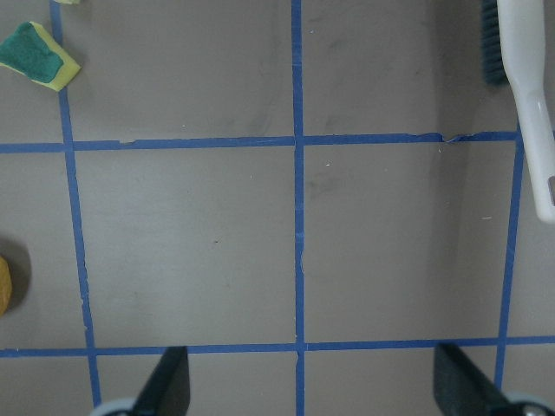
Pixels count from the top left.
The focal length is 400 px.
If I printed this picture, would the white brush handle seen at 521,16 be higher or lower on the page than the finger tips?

Higher.

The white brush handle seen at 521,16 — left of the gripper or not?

No.

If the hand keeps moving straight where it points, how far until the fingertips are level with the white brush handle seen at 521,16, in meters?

0.215 m.

